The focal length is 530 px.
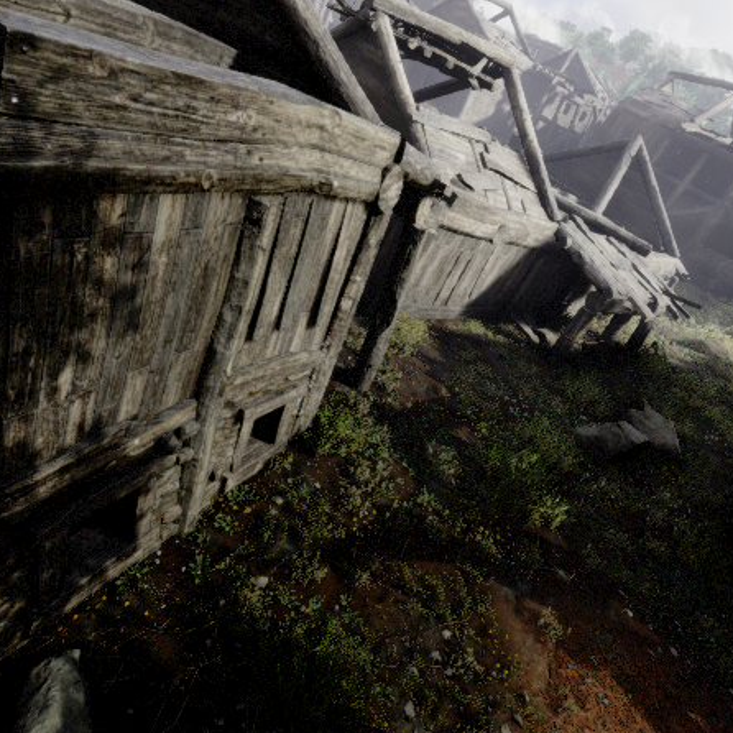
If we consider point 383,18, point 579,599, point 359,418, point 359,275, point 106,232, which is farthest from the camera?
point 383,18

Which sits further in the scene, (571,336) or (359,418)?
(571,336)

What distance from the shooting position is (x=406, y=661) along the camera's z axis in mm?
6438

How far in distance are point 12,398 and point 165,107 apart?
2103 millimetres

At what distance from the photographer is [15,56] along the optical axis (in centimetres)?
241

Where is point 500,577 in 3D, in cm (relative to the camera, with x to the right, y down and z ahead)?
(196, 302, 793)

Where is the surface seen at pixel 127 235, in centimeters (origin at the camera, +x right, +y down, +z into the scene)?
(-162, -90, 356)

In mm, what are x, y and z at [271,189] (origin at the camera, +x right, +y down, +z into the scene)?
(-816, -1542, 4457)

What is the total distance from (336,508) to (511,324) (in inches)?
389

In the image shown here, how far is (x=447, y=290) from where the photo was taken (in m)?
13.3

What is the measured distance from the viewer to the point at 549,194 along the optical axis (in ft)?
46.3

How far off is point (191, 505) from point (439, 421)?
17.5 feet

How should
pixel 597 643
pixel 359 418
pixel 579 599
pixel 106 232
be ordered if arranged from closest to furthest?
pixel 106 232, pixel 597 643, pixel 579 599, pixel 359 418

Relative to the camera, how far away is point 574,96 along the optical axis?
37631 mm

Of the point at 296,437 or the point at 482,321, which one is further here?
the point at 482,321

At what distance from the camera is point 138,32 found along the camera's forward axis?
5.06 metres

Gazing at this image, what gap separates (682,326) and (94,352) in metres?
23.2

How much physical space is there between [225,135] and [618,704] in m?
8.03

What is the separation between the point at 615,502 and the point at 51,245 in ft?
34.6

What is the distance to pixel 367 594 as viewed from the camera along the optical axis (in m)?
6.91

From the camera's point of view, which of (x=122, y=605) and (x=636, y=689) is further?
(x=636, y=689)

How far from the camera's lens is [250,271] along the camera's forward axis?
4.78 m

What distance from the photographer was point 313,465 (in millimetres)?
8233
